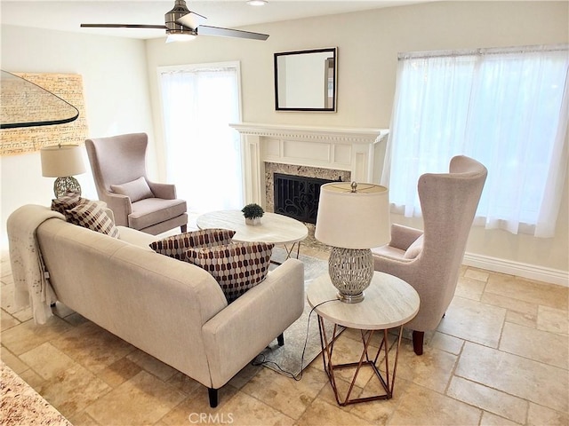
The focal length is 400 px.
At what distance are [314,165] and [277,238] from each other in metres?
1.56

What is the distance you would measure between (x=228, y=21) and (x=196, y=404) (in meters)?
3.93

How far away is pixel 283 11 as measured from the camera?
400 cm

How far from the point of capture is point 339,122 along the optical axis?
4.42 m

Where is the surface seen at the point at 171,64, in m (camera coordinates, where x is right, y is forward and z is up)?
(-1.62, 5.66, 2.12)

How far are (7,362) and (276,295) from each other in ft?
5.98

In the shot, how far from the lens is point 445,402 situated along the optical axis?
2.22 m

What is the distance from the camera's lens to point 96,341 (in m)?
2.79

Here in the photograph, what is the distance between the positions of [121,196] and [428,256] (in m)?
3.23

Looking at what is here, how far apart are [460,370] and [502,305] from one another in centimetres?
103

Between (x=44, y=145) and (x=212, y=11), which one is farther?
(x=44, y=145)

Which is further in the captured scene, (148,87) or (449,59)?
(148,87)

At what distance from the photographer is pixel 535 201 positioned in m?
3.48

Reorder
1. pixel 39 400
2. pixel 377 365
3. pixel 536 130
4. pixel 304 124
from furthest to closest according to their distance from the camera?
1. pixel 304 124
2. pixel 536 130
3. pixel 377 365
4. pixel 39 400

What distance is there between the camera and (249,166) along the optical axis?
513cm

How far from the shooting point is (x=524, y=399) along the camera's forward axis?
224 cm

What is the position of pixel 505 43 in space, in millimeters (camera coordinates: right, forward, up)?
(1872, 3359, 1435)

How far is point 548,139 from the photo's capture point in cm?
331

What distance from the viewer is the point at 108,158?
181 inches

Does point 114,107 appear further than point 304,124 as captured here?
Yes

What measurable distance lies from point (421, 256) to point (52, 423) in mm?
2138

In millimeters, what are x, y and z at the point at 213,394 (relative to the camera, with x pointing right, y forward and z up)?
(-384, 2154, -988)

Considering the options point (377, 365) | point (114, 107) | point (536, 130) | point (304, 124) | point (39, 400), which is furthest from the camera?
point (114, 107)
